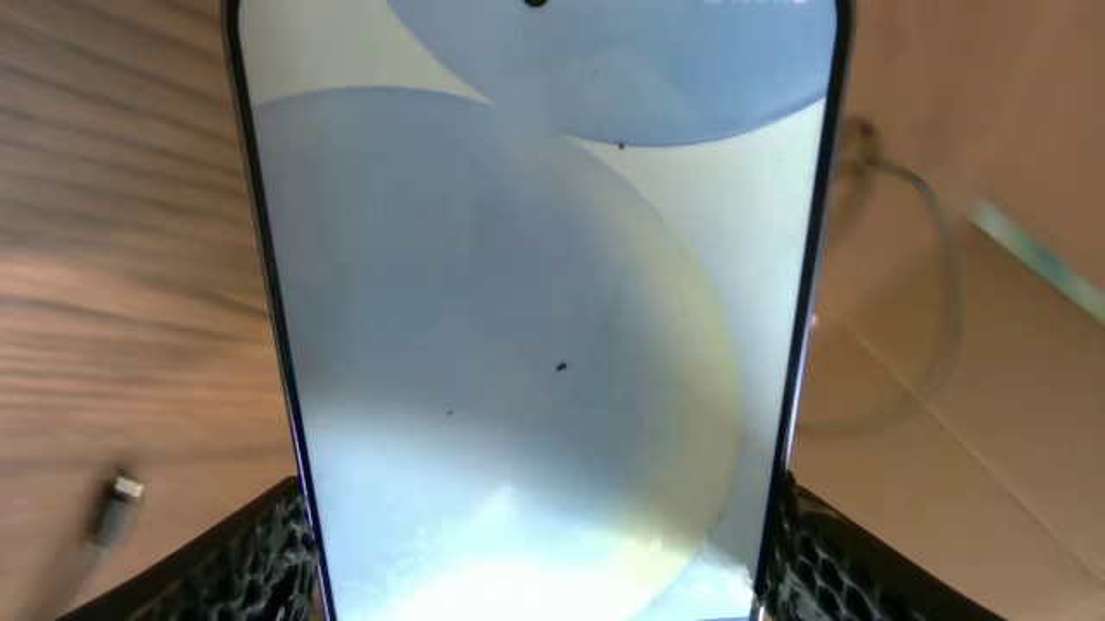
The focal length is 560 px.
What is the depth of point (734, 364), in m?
0.079
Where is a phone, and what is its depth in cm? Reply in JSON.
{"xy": [539, 163], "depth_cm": 7.1}
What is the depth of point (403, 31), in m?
0.065
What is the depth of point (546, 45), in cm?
6.6
